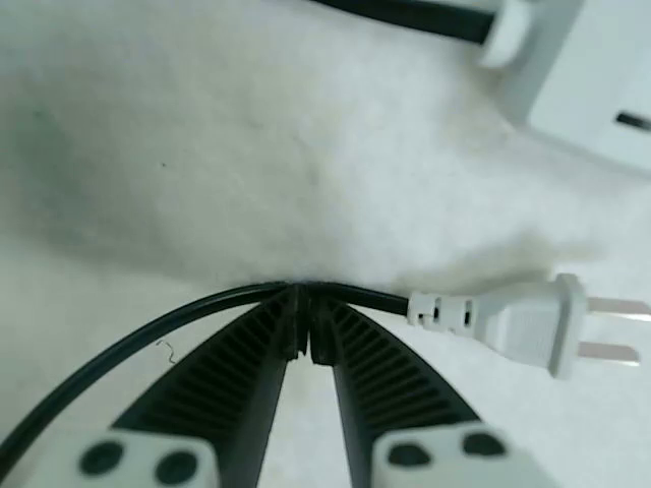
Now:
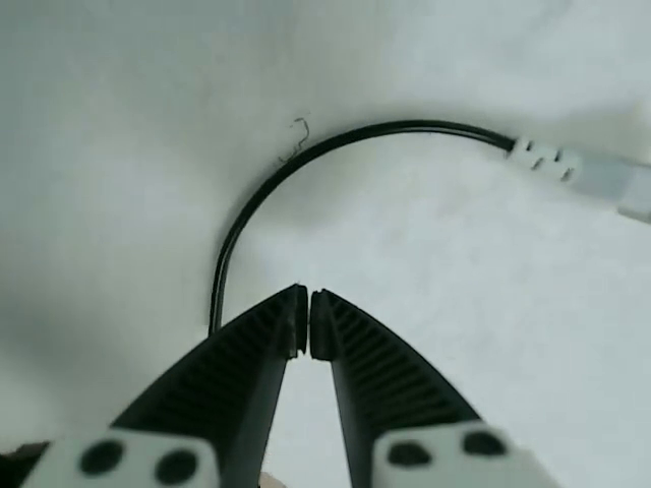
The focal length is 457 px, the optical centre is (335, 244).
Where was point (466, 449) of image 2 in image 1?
on the gripper
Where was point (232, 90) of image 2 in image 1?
[135, 311]
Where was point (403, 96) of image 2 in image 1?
[283, 258]
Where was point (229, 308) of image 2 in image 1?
hidden
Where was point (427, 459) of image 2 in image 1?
on the gripper
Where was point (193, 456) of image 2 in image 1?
on the gripper
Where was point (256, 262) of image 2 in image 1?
hidden
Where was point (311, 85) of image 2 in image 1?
[197, 282]
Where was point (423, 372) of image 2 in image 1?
on the gripper
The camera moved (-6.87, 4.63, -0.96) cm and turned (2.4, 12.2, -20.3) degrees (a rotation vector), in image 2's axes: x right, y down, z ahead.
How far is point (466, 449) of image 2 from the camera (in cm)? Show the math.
Match in image 1: it moves with the camera, so can't triangulate
Estimated depth ≈ 7.7 cm
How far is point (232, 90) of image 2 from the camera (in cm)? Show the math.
Match in image 1: (135, 311)
Lens distortion: small
Without the rotation = (135, 311) rotated by (-2.4, -12.2, 20.3) degrees = (-11, 238)
Parallax in x = -11 - 232 = -243 px
Pixels from centre = -11 - 335 = -346 px
Depth = (focal length × move right - pixels from centre × move ahead) / parallax = (457 × (-6.87) - (-346) × (-0.96)) / (-243) = (-3139.59 - 332.16) / (-243) = -3471.75 / (-243) = 14.3 cm
